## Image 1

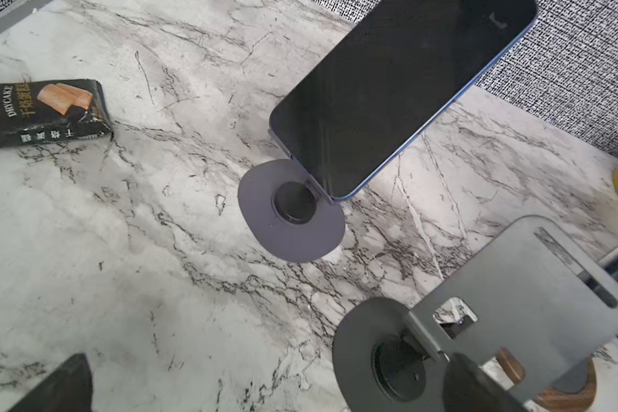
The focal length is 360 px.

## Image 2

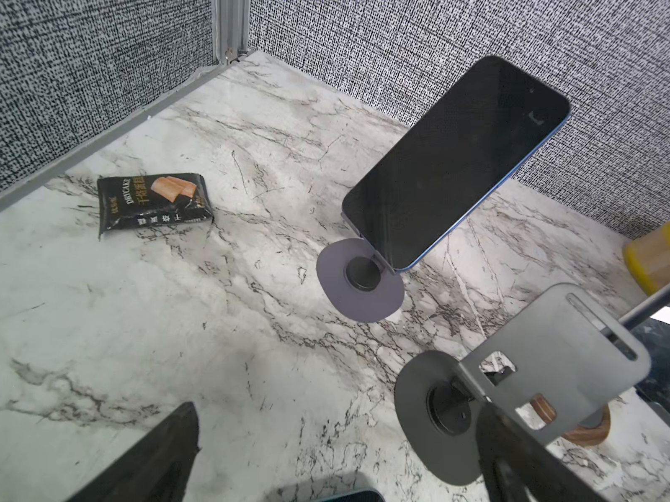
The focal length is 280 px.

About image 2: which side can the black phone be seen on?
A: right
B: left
A: right
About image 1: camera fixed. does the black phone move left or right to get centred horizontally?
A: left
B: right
A: left
